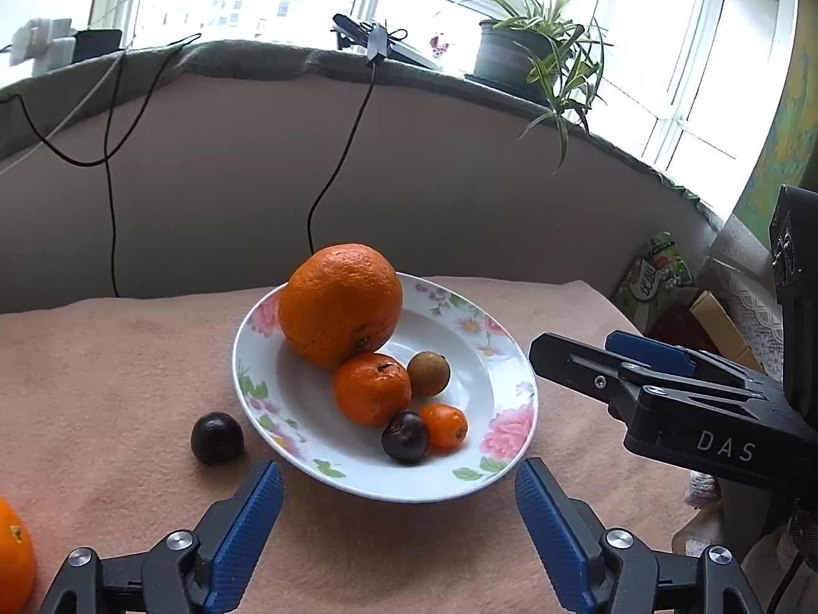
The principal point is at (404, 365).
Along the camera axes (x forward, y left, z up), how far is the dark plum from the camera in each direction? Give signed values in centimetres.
(18.5, -0.3, -3.7)
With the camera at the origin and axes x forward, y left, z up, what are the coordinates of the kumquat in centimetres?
(19.6, -2.4, -3.3)
